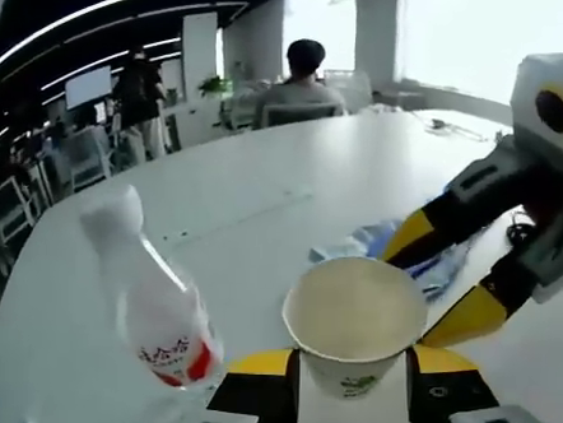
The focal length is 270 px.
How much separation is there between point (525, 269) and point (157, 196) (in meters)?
0.630

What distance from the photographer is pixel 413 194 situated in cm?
44.8

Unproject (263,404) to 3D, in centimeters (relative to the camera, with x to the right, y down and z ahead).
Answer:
(-0.9, 5.9, 6.9)

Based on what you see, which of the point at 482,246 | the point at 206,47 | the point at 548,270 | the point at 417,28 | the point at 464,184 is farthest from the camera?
the point at 206,47

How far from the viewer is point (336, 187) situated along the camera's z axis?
0.496 m

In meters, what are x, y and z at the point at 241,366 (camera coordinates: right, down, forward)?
(-0.018, 0.058, 0.091)

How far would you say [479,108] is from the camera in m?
1.688

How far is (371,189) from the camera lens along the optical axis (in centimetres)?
47.9

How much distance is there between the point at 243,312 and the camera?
26.5 centimetres

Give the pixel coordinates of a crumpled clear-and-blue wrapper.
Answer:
(359, 240)

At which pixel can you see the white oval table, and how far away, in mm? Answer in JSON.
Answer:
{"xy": [293, 176], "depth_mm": 563}

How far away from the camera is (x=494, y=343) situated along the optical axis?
0.172m

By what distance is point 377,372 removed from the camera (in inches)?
4.16

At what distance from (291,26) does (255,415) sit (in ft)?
15.534

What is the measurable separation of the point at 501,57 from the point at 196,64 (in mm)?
5056

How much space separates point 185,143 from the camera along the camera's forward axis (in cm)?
280.7

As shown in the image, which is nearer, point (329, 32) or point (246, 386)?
point (246, 386)

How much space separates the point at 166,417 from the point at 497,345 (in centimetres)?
31.1

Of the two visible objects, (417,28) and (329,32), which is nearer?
(417,28)
